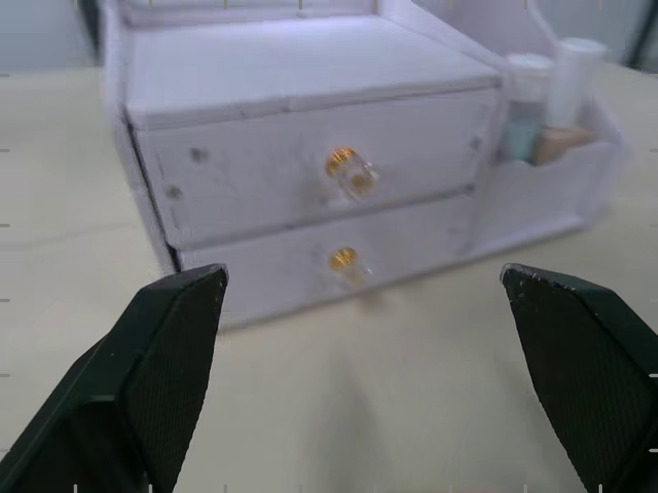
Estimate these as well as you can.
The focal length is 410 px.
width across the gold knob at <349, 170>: 1.5 centimeters
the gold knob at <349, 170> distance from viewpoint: 17.2 centimeters
